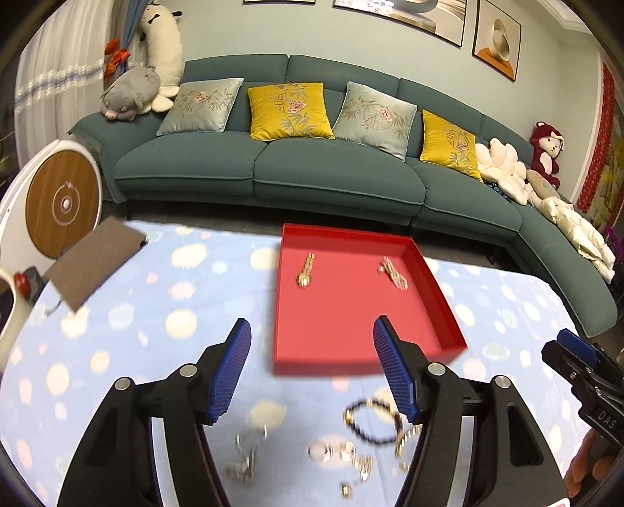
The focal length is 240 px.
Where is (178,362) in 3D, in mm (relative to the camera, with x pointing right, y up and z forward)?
(-159, -119, 237)

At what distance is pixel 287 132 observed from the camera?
1043 mm

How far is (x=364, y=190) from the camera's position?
2.907 ft

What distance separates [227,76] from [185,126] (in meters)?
0.464

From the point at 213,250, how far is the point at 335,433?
0.336 meters

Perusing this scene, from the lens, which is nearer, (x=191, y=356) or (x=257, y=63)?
(x=191, y=356)

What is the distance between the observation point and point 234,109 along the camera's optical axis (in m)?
1.092

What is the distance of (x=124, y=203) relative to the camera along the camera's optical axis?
3.367ft

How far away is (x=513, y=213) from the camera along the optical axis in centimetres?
96.2

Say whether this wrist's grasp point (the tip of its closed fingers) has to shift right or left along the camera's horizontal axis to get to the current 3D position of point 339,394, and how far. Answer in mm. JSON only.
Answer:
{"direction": "right", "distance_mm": 29}

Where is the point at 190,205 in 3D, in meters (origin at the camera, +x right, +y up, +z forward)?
(-0.691, 0.320, 1.211)

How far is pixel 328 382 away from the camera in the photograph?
254 millimetres

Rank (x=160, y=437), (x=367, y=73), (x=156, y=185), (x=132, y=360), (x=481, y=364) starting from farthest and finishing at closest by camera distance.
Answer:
(x=367, y=73) → (x=156, y=185) → (x=481, y=364) → (x=132, y=360) → (x=160, y=437)

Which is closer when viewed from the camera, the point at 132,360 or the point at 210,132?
the point at 132,360

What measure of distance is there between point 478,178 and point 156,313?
154.8cm

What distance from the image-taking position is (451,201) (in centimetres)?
91.3

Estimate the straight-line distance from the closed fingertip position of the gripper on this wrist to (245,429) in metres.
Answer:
0.166

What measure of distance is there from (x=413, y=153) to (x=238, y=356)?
1.432 m

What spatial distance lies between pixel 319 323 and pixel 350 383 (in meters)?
0.092

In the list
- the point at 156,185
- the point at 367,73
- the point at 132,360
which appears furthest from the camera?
the point at 367,73

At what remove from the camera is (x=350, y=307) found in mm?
347

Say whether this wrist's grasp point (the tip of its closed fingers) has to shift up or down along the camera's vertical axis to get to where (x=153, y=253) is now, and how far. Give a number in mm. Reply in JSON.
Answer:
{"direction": "up", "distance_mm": 51}

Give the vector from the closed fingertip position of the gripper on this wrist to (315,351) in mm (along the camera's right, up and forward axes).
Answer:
(3, -75, 153)

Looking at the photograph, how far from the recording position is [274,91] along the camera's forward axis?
40.86 inches

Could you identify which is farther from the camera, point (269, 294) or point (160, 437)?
point (269, 294)

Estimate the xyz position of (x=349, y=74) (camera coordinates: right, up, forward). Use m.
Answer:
(0.218, 1.141, 1.132)

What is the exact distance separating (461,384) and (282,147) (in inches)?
41.25
